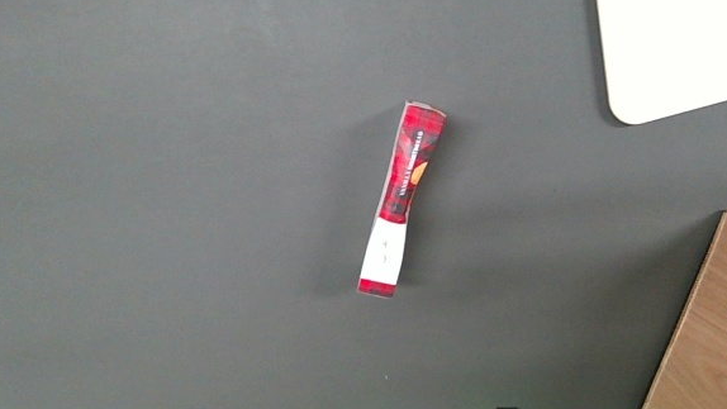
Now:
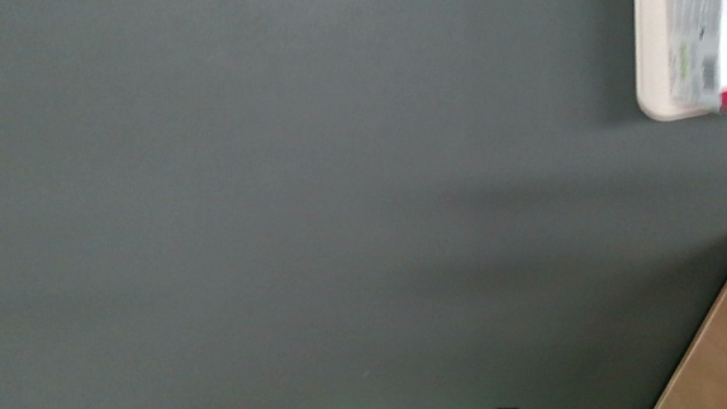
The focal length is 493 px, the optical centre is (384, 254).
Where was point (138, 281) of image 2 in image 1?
[169, 307]
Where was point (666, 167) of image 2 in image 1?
[641, 167]
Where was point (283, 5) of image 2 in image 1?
[295, 48]
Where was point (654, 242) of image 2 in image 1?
[637, 234]
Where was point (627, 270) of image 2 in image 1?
[616, 261]
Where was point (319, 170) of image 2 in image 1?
[334, 191]
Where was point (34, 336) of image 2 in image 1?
[71, 367]
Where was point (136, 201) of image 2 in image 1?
[166, 232]
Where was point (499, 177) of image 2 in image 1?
[496, 186]
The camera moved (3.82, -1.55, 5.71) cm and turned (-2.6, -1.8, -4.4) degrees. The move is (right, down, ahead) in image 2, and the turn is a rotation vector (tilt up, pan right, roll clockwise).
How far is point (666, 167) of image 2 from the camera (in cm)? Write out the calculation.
Match in image 1: (641, 167)
Lens distortion: small
With the camera's turn undone = (641, 167) rotated by (2.6, 1.8, 4.4) degrees = (670, 163)
Parallax in x = 670 − 666 = 4 px, too small to triangulate
Depth by eye ≈ 54.2 cm
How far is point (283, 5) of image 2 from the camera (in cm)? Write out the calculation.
Match in image 1: (295, 48)
Lens distortion: small
With the camera's turn undone = (295, 48) rotated by (2.6, 1.8, 4.4) degrees = (326, 16)
Parallax in x = 326 − 283 = 43 px
Pixels from centre = 326 − 384 = -58 px
Depth = (focal length × move right − pixels from centre × move ahead) / parallax = (493 × 3.82 − (-58) × 5.71) / 43 = (1883.26 − (-331.18)) / 43 = 2214.44 / 43 = 51.5 cm
